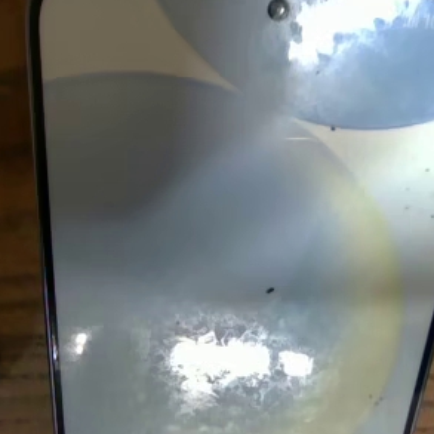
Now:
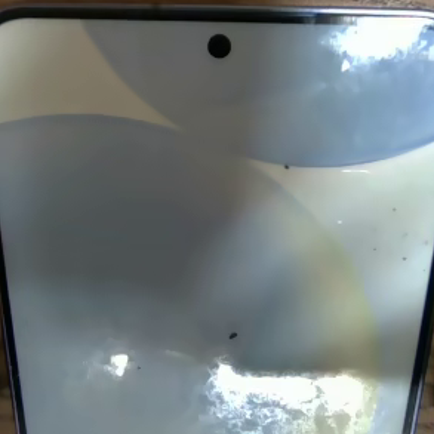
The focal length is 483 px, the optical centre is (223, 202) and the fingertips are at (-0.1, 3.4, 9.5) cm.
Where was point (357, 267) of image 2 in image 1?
[390, 224]
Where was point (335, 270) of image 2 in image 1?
[369, 227]
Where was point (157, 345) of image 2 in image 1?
[196, 301]
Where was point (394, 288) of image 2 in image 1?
[421, 243]
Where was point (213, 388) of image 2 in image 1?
[247, 341]
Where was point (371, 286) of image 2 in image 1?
[400, 242]
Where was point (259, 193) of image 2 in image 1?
[306, 153]
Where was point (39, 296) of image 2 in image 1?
[83, 256]
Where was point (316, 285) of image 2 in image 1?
[351, 241]
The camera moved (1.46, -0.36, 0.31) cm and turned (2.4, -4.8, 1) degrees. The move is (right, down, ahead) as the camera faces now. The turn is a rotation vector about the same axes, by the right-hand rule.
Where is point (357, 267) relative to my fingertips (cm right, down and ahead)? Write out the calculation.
Same point in image 1: (390, 224)
Lens distortion: small
Without the rotation = (390, 224) rotated by (-2.4, 4.8, -1) degrees = (438, 242)
Disparity in x = 438 - 357 = 81 px
Pixels from centre = 438 - 223 = 215 px
Depth = (focal length * move right - pixels from centre * move ahead) / disparity = (483 * 1.46 - 215 * 0.31) / 81 = (705.18 - 66.65) / 81 = 638.53 / 81 = 7.9 cm
Right of the camera = (x - centre x) * depth / focal length = (357 - 223) * 7.9 / 483 = 2.2 cm
Down from the camera = (y - centre y) * depth / focal length = (267 - 202) * 7.9 / 483 = 1.1 cm
Offset = (right, down, depth) - fingertips = (2.2, 1.1, 7.9) - (-0.1, 3.4, 9.5) = (2.3, -2.3, -1.6) cm
Is that point where the fingertips would close? no
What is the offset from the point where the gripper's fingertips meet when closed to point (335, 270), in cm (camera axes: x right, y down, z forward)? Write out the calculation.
Same point in image 1: (369, 227)
Lens distortion: small
Without the rotation = (369, 227) rotated by (-2.4, 4.8, -1) degrees = (416, 245)
Disparity in x = 416 - 335 = 81 px
Pixels from centre = 416 - 223 = 193 px
Depth = (focal length * move right - pixels from centre * move ahead) / disparity = (483 * 1.46 - 193 * 0.31) / 81 = (705.18 - 59.83) / 81 = 645.35 / 81 = 8.0 cm
Right of the camera = (x - centre x) * depth / focal length = (335 - 223) * 8.0 / 483 = 1.9 cm
Down from the camera = (y - centre y) * depth / focal length = (270 - 202) * 8.0 / 483 = 1.1 cm
Offset = (right, down, depth) - fingertips = (1.9, 1.1, 8.0) - (-0.1, 3.4, 9.5) = (2.0, -2.3, -1.5) cm
Is that point where the fingertips would close? no
